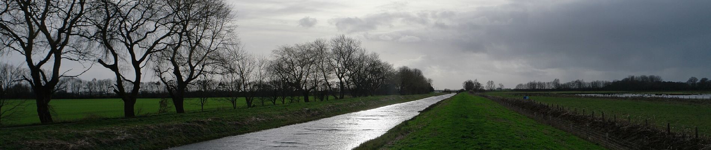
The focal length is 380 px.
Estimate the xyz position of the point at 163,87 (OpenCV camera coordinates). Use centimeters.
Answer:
(-1900, 128, 3731)

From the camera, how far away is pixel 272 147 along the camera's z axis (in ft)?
52.4

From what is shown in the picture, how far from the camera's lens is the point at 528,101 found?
165ft

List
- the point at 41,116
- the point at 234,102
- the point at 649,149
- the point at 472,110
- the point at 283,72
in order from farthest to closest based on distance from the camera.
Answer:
the point at 283,72 > the point at 234,102 > the point at 472,110 > the point at 41,116 > the point at 649,149

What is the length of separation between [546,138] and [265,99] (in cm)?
4218

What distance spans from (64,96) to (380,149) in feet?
277

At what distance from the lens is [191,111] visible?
31.7 m

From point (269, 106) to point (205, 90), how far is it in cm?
624

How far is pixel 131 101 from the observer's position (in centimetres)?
2270

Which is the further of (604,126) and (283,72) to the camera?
(283,72)

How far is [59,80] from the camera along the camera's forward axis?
1931 centimetres

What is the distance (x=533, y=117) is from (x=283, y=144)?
62.3ft

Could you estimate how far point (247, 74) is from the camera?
4912 cm

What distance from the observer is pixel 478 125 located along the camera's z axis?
1869cm

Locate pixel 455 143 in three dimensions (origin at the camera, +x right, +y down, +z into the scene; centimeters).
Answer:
(369, 251, 1384)

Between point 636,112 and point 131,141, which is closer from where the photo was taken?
point 131,141

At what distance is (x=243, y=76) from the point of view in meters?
48.3

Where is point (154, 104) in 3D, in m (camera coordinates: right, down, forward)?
(-31.66, 4.69, 59.41)

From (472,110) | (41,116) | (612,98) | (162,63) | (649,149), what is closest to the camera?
(649,149)

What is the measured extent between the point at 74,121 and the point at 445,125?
18458mm

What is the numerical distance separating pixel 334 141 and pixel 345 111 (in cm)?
2272

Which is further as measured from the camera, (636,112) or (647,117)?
(636,112)

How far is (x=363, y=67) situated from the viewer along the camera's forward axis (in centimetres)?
7431
